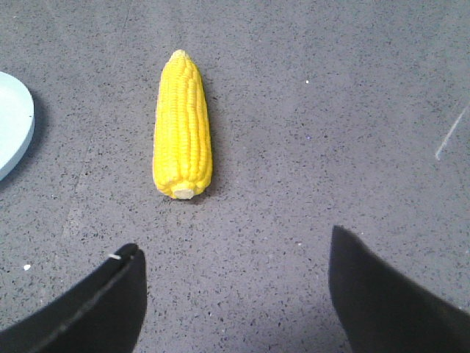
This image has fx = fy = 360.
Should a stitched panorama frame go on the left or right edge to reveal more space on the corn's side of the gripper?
Left

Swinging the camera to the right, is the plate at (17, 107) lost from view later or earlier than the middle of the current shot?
Earlier

